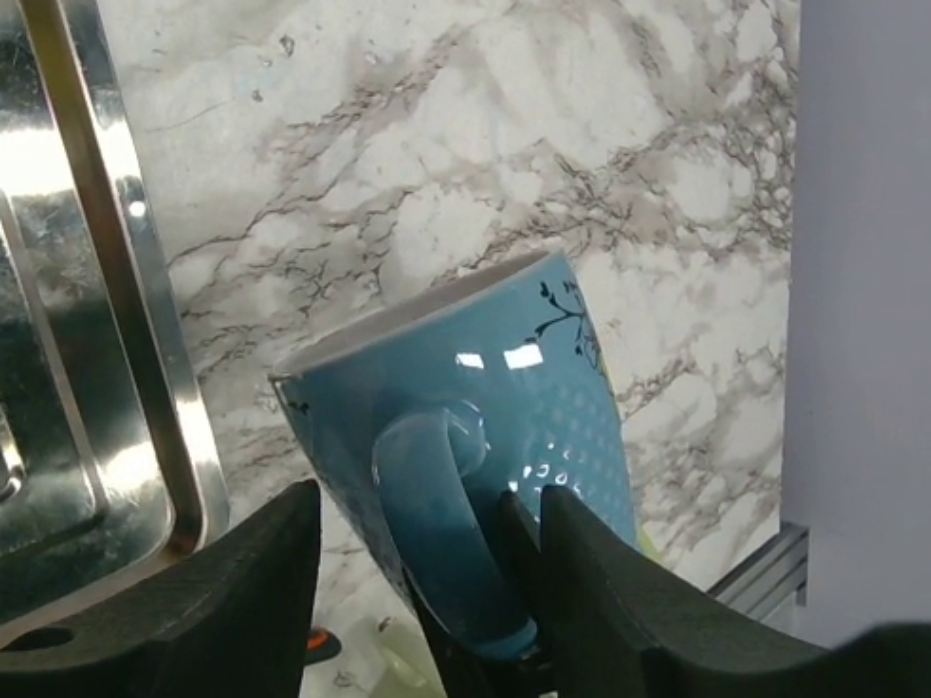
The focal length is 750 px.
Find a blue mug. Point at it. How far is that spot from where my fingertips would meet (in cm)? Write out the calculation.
Where the fingertips would meet: pixel (429, 500), depth ≈ 14.9 cm
Blue mug: pixel (467, 391), depth ≈ 15.6 cm
Forward = object depth − fingertip depth = 15.6 − 14.9 = 0.7 cm
Right of the fingertips ≈ 0.8 cm
Down from the fingertips ≈ -2.2 cm
Distance = √(forward² + right² + down²) = √(0.7² + 0.8² + (-2.2)²) = 2.4 cm
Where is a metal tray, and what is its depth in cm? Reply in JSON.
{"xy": [33, 452], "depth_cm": 25.9}
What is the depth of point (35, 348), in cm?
25.3
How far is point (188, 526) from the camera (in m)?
0.298
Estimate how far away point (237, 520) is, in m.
0.319
